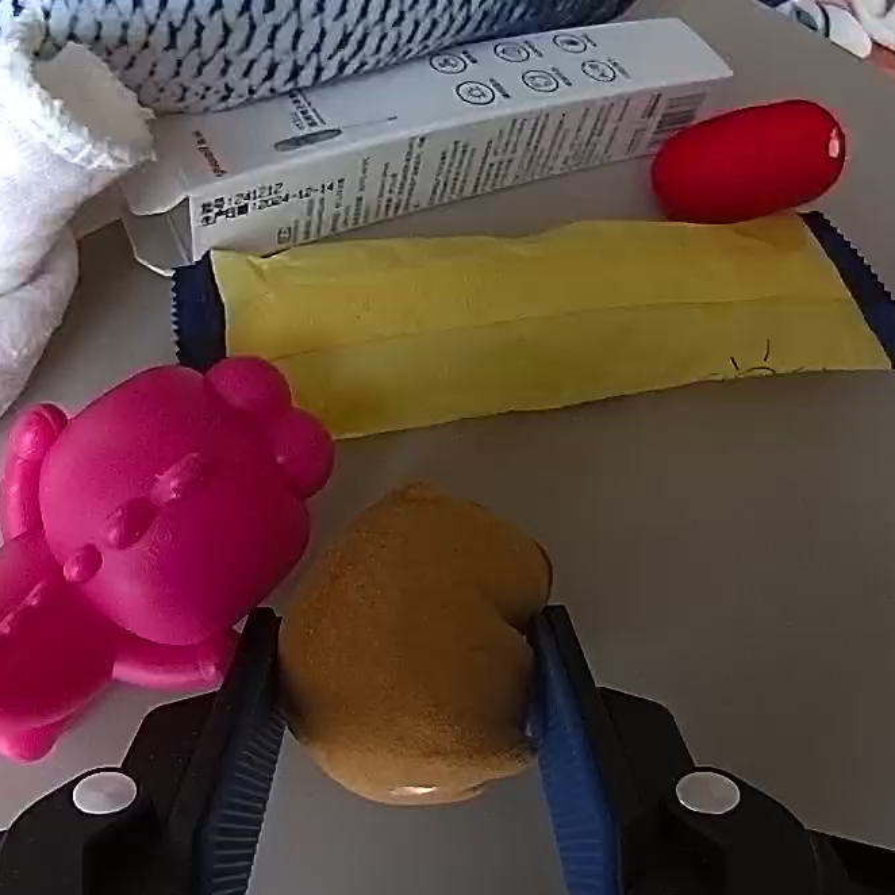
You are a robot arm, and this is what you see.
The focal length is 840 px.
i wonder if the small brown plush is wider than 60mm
Nope.
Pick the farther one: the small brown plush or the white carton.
white carton
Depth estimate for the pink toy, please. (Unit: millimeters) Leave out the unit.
101
